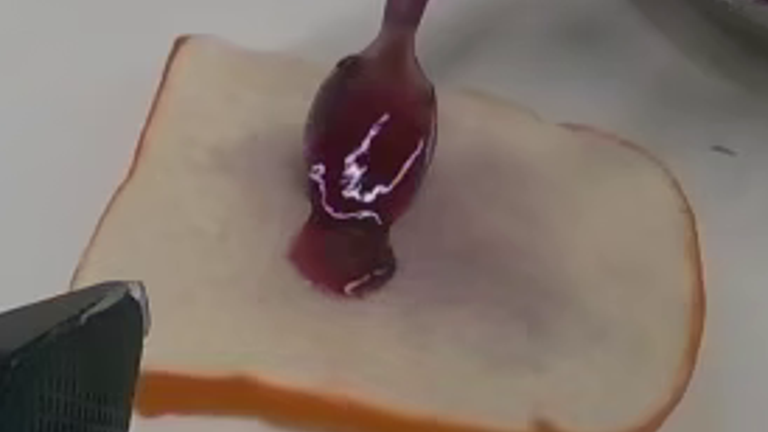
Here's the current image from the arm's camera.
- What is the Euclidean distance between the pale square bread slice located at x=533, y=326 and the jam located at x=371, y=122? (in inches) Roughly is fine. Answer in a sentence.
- The distance of the pale square bread slice located at x=533, y=326 from the jam located at x=371, y=122 is about 2 inches.
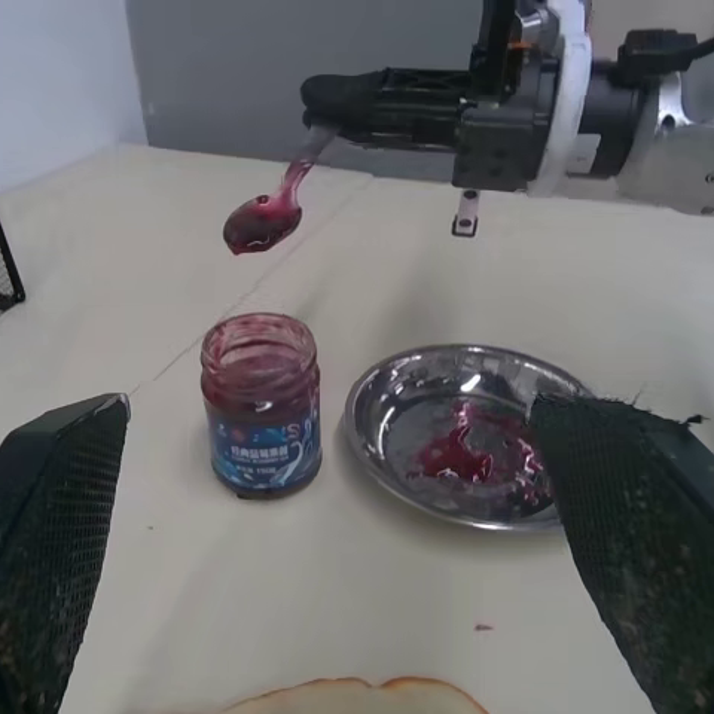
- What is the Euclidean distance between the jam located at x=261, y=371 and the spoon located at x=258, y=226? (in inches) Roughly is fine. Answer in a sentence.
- The distance of the jam located at x=261, y=371 from the spoon located at x=258, y=226 is about 3 inches.
